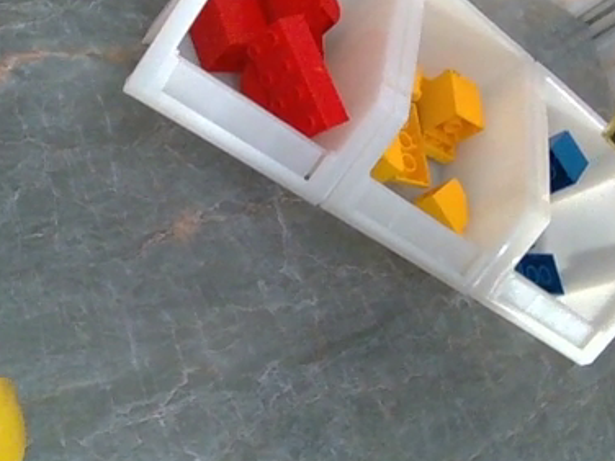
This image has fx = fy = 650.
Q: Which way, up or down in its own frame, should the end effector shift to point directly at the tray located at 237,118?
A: down
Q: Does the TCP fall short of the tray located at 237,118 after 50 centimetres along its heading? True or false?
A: false
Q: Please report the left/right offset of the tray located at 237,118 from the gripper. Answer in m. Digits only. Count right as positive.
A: -0.048
